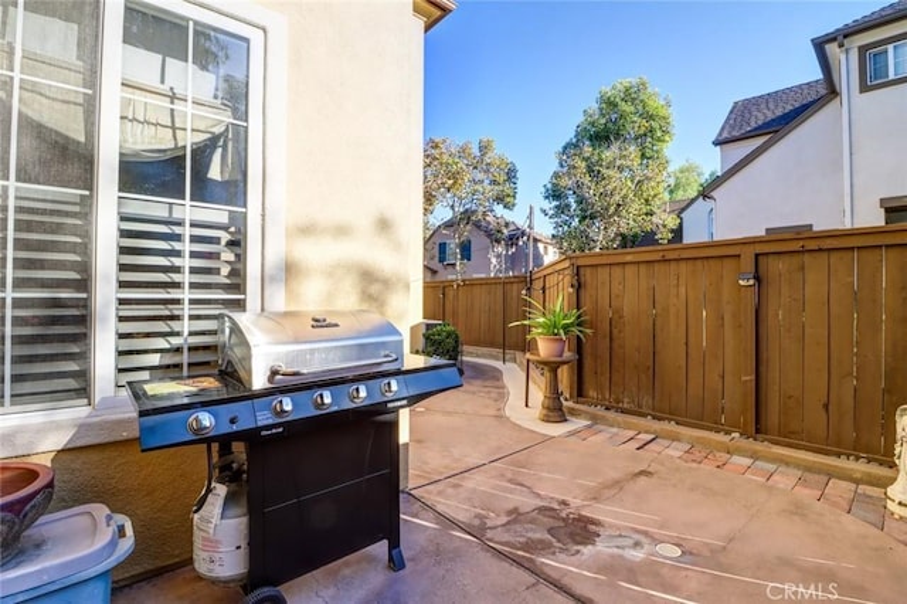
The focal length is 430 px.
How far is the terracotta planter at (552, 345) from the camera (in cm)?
449.6
